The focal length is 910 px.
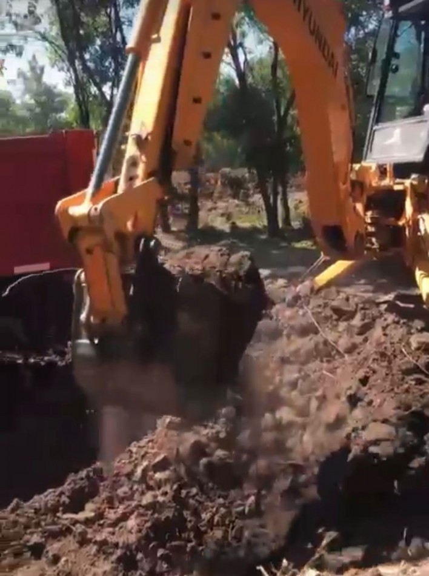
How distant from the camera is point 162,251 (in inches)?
159

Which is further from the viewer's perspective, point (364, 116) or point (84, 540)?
point (364, 116)

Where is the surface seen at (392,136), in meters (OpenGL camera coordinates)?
(1.24, 1.05, -6.34)

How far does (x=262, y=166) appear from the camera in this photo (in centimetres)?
1920

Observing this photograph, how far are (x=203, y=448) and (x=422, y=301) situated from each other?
2.66m

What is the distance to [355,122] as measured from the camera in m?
5.18

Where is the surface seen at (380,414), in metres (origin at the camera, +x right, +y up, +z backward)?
(0.83, -0.63, -4.57)

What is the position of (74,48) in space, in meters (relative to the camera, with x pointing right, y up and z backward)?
(-2.99, 5.11, -19.47)

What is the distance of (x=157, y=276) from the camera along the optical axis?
148 inches

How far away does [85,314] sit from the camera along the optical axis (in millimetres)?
3678

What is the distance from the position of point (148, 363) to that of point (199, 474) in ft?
3.32

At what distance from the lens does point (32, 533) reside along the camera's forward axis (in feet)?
15.0

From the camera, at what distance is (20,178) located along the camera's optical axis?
18.8ft

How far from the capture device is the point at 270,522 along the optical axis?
161 inches

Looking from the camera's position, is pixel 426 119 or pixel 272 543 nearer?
pixel 272 543

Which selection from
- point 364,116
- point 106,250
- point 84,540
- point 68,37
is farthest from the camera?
point 68,37

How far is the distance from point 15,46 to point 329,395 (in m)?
18.8

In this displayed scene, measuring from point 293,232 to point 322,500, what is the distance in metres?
15.5

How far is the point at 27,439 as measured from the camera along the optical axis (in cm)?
558

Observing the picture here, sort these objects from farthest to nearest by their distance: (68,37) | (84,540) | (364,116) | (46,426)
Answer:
1. (68,37)
2. (364,116)
3. (46,426)
4. (84,540)

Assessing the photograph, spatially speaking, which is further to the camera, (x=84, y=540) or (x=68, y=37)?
(x=68, y=37)

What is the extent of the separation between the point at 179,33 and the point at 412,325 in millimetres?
3109

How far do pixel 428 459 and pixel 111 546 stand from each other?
4.92ft
